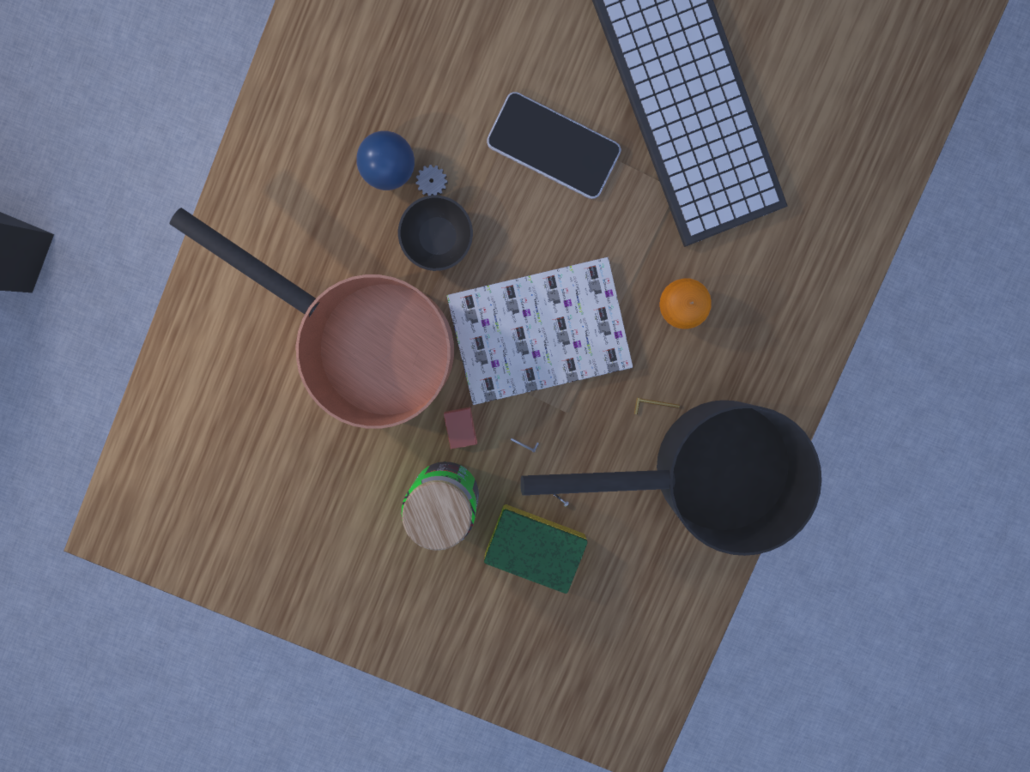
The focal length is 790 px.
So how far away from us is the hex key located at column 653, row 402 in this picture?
approximately 38.1 inches
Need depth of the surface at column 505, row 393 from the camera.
approximately 37.7 inches
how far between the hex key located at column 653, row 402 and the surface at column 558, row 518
approximately 7.3 inches
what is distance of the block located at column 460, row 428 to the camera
approximately 37.5 inches
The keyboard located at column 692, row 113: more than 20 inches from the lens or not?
yes
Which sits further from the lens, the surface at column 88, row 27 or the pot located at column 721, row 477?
the surface at column 88, row 27
